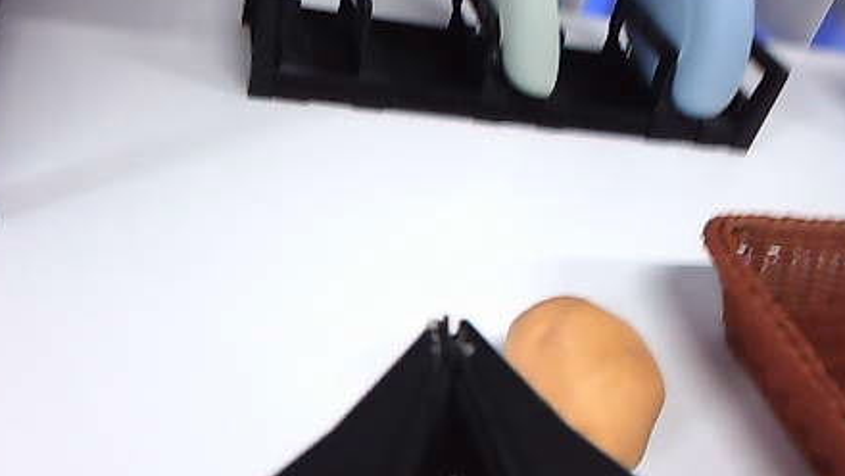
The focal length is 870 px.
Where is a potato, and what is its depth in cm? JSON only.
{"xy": [590, 371], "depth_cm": 36.3}
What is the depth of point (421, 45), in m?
0.66
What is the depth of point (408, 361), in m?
0.11
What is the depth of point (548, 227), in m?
0.55
